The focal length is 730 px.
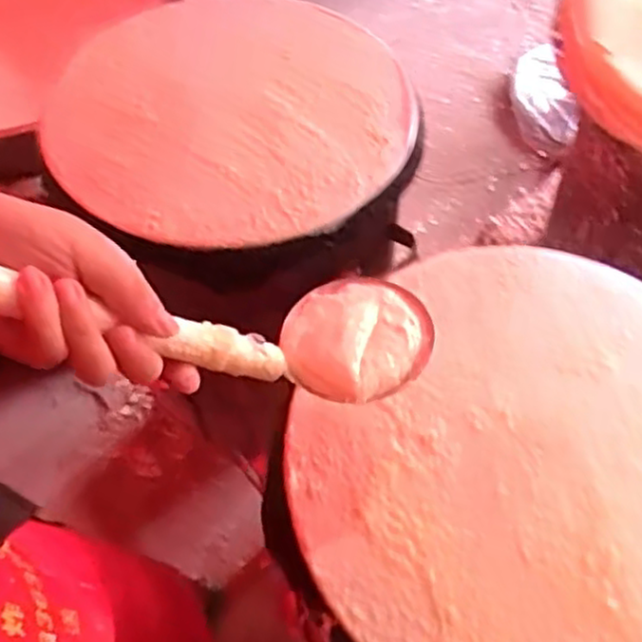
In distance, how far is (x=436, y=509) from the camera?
518mm

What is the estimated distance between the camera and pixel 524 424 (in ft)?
1.788

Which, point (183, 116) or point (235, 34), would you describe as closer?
point (183, 116)

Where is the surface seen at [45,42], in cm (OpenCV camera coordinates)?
(-42.6, -43.2, 113.4)

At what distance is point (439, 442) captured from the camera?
0.544 metres

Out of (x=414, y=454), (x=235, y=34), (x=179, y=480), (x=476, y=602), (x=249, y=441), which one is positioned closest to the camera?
(x=476, y=602)

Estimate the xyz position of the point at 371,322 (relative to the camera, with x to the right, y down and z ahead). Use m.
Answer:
(0.032, 0.001, 0.451)

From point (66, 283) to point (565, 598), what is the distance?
1.222 ft

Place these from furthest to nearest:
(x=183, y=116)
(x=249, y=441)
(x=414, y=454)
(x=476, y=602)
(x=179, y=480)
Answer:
(x=179, y=480) > (x=249, y=441) > (x=183, y=116) > (x=414, y=454) > (x=476, y=602)

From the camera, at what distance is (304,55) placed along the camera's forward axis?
2.586ft

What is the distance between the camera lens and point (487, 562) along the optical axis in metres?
0.499

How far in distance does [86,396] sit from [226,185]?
910 millimetres

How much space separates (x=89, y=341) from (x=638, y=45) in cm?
71.2

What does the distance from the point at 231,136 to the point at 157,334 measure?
1.318 ft

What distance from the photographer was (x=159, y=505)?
4.511 ft

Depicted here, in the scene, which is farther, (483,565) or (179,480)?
(179,480)

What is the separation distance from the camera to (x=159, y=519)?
1.364 meters

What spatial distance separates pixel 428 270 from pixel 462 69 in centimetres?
148.3

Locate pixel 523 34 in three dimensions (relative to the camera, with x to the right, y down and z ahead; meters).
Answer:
(0.566, -0.799, 1.969)

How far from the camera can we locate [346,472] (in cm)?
53.8

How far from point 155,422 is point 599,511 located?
1.062 metres

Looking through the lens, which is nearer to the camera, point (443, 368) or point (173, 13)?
point (443, 368)

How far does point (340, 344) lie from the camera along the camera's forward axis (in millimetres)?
432
